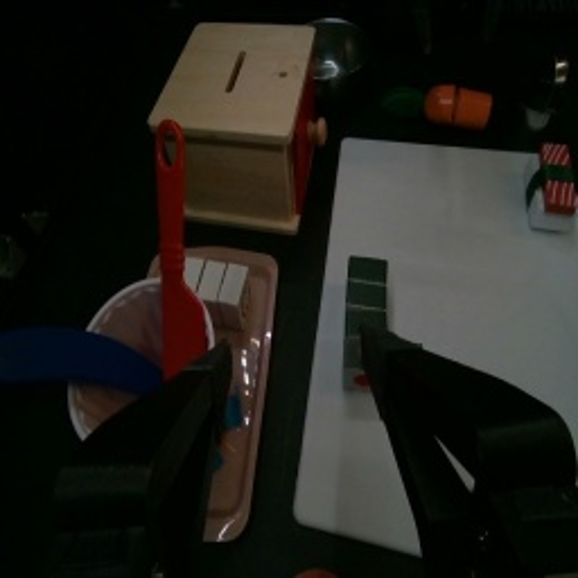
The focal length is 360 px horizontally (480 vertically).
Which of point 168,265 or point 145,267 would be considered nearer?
point 168,265

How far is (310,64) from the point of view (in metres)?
0.392

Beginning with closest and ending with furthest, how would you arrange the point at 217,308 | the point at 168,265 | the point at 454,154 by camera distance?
the point at 168,265 → the point at 217,308 → the point at 454,154

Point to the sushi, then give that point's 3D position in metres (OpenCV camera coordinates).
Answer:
(549, 186), at (0.276, -0.084, 0.373)

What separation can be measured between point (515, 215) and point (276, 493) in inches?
13.64

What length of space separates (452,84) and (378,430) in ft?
1.332

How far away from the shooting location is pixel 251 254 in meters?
0.399

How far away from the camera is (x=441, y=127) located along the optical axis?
1.550 feet

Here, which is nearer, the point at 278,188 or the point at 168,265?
the point at 168,265

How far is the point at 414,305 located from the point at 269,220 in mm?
178

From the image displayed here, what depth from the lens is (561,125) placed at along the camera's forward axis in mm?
456

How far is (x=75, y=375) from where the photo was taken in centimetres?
22.1

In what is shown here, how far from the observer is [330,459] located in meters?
0.304

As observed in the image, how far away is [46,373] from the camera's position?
8.13 inches

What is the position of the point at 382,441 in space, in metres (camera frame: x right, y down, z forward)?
(0.080, 0.098, 0.307)

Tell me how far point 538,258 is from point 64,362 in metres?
0.438

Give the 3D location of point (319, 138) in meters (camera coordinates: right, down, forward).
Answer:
(0.033, -0.131, 0.405)

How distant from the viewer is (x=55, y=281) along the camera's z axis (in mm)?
415
